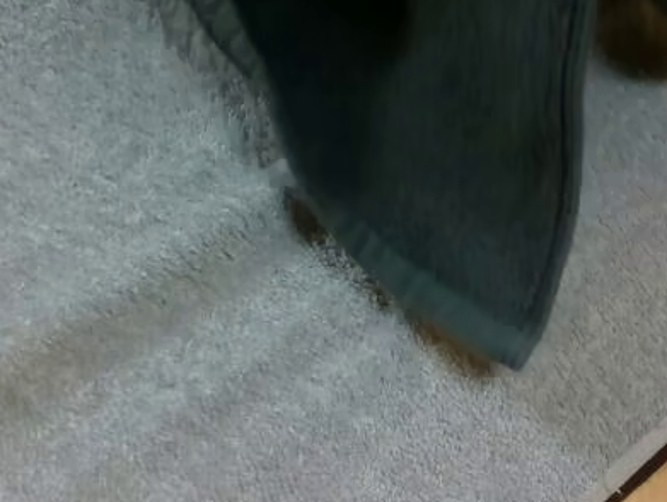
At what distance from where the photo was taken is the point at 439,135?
32.4 centimetres

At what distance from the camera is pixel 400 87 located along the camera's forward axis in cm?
33.0

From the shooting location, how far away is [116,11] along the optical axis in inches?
14.19

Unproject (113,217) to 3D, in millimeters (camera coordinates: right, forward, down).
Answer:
(-70, 337, -11)

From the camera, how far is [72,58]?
1.155 ft

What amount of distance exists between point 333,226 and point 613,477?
0.123m

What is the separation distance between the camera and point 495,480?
0.329 m

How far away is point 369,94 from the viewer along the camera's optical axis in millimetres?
341

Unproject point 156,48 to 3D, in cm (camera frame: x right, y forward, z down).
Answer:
(-6.0, 35.8, -6.8)

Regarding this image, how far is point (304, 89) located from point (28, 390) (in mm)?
130

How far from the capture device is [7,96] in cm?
34.4

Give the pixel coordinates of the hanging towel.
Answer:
(464, 89)

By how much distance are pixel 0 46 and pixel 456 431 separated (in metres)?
0.194

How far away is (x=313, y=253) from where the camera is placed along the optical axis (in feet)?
1.129

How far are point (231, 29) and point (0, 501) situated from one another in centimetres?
16.8
